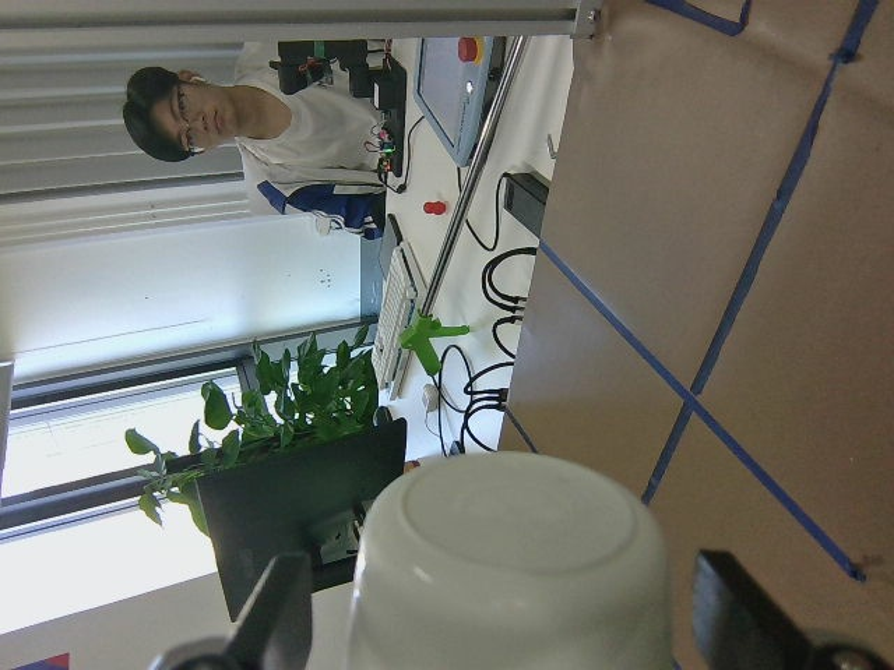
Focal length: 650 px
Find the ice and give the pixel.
I'd need a view that shows the ice, and this one doesn't.
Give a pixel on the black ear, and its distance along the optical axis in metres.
There isn't a black ear in this view.
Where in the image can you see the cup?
(502,572)
